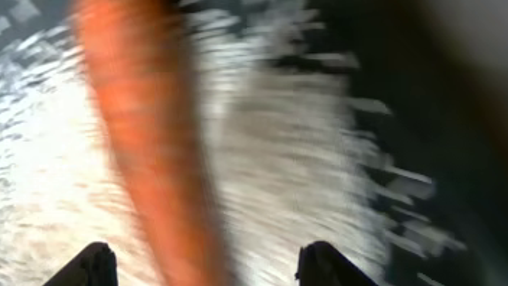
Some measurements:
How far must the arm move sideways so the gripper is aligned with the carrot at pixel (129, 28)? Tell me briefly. Estimate: 0.8 inches left.
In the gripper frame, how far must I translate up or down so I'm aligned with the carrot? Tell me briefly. 1.4 inches up in the wrist view.
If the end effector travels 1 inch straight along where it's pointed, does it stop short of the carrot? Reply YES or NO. YES
